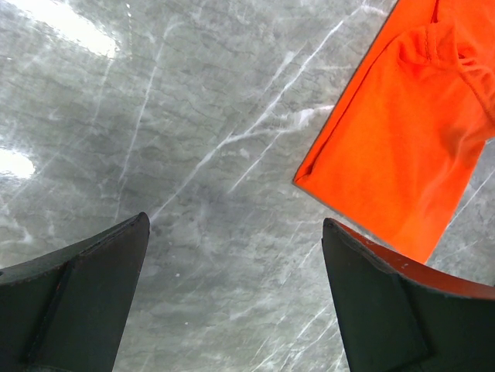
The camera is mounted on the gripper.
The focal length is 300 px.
how far ahead of the gripper tips is the orange cloth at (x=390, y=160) along its axis
Tell me briefly.
Still 10.5 cm.
Which way is the orange cloth from the fingertips, left or right, and how far? Tell me briefly.
For the orange cloth: 13.0 cm to the right.
